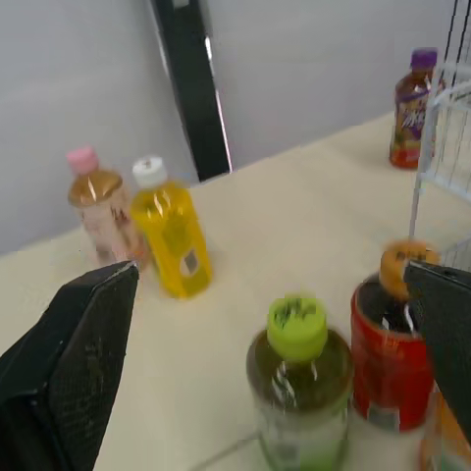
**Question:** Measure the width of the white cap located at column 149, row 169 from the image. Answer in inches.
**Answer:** ~1.1 in

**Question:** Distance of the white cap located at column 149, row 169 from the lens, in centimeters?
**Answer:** ~35.4 cm

